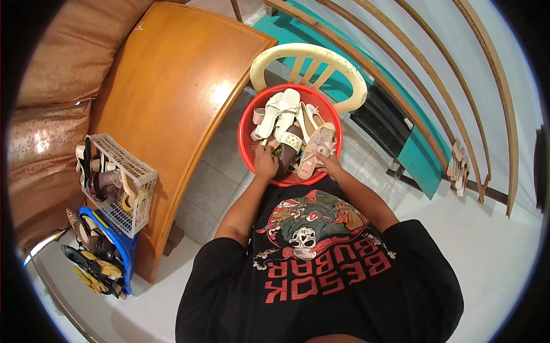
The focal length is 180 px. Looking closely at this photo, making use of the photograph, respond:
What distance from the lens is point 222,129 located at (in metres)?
1.291

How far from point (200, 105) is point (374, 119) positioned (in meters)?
0.820

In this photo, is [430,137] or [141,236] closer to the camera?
[430,137]

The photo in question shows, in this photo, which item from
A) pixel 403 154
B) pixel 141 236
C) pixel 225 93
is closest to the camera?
pixel 225 93

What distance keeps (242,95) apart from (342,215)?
3.936ft

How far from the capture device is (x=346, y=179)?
1.777 ft

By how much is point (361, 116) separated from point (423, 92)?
0.353 meters

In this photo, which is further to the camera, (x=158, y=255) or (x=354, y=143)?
(x=354, y=143)

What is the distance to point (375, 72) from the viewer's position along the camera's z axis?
517mm

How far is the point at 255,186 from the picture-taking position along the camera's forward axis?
1.828 ft

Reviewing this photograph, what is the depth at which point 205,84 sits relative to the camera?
0.551 metres

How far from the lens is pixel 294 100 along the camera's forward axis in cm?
70.1

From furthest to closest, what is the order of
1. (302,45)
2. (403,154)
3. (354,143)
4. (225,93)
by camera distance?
(354,143), (403,154), (225,93), (302,45)

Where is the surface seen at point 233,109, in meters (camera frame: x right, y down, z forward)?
(-0.348, -0.457, 1.267)

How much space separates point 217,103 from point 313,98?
0.474 m

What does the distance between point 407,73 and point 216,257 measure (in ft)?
3.077

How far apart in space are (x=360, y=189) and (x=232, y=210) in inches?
14.09

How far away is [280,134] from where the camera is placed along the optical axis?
2.464 ft

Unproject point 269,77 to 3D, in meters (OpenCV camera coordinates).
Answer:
(-0.075, -0.715, 1.237)

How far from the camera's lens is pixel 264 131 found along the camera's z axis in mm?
735

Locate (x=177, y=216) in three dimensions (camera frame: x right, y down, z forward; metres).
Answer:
(-0.936, 0.438, 1.393)

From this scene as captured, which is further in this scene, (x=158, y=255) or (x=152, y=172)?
(x=158, y=255)

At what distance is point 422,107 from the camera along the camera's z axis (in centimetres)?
71.2
